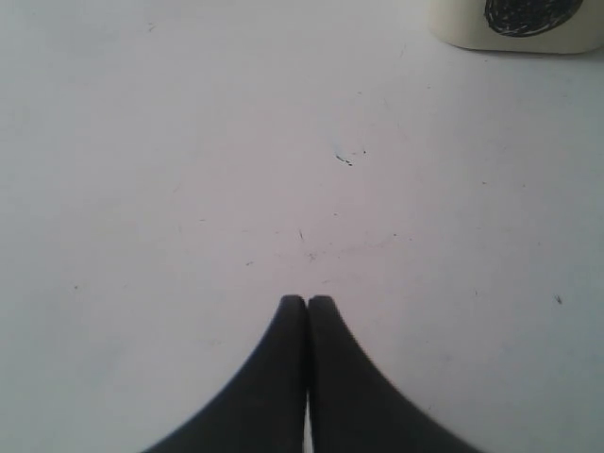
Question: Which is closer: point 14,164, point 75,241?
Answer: point 75,241

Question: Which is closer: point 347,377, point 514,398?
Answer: point 347,377

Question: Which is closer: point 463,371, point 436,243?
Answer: point 463,371

